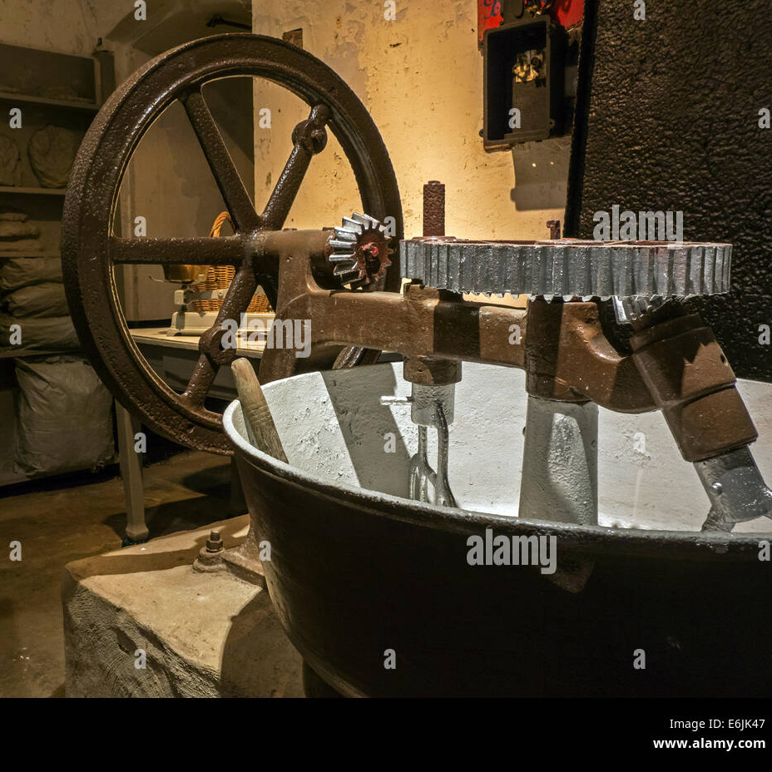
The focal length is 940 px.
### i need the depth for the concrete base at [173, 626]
Around 56.2 inches.

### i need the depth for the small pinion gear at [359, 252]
Around 56.4 inches.

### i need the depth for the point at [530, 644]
Around 30.2 inches.

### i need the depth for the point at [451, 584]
Around 30.8 inches.

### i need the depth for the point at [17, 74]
Around 180.0 inches.

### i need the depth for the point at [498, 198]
Around 97.3 inches.

